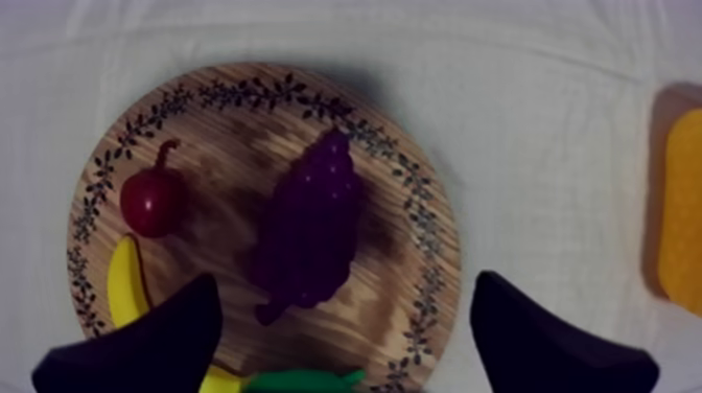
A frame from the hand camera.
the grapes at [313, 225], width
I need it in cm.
6.2 centimeters
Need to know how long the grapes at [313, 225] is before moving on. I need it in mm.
127 millimeters
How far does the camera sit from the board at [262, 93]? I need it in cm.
26.6 centimeters
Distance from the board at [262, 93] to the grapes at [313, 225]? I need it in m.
0.100 meters
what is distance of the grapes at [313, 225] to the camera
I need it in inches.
9.4 inches
